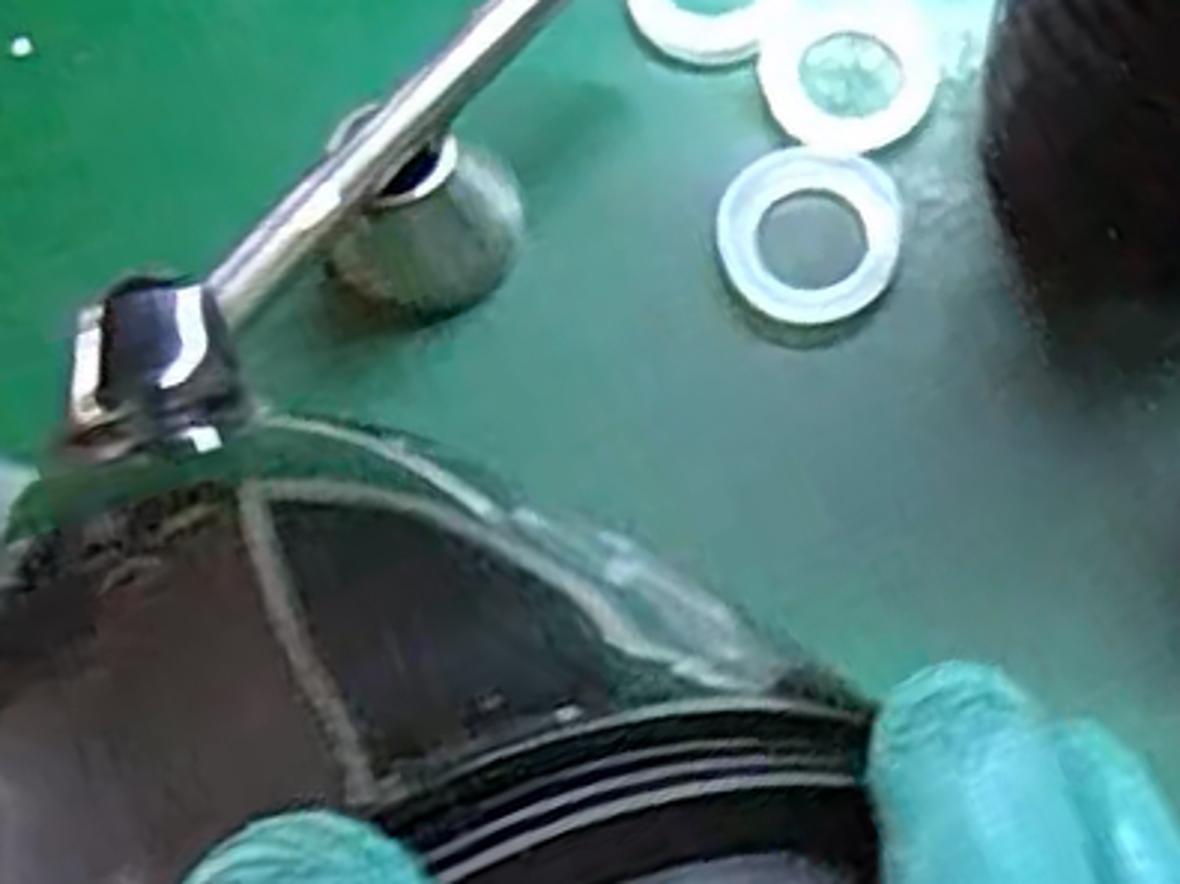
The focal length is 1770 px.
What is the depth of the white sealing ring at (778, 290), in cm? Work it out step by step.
Edges: (712, 242), (903, 241)
Real size ≈ 6.1 cm
Size in pixels = √((903 - 712)² + (242 - 241)²) = 191 px
Distance from the camera = focal length × real size / size in pixels = 1770 × 6.1 / 191 = 56.5 cm
